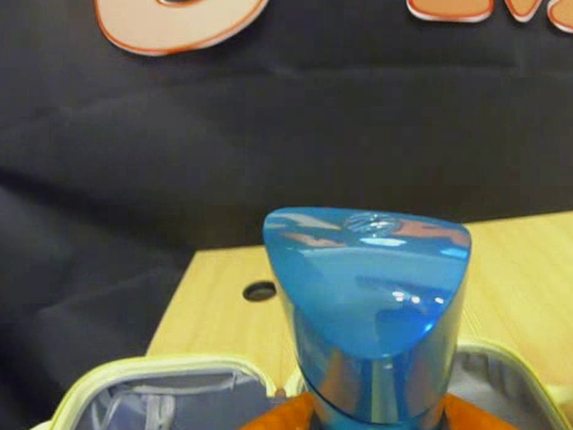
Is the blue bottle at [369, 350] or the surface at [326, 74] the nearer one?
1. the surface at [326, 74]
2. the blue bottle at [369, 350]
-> 2
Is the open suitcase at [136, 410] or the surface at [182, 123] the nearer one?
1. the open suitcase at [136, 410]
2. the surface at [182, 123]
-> 1
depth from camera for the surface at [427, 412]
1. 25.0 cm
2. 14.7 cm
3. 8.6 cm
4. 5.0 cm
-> 3
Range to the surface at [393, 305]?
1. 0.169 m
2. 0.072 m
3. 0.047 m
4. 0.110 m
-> 2
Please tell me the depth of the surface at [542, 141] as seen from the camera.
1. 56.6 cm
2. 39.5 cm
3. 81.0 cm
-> 1
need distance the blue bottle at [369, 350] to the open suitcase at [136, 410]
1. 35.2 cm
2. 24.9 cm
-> 1
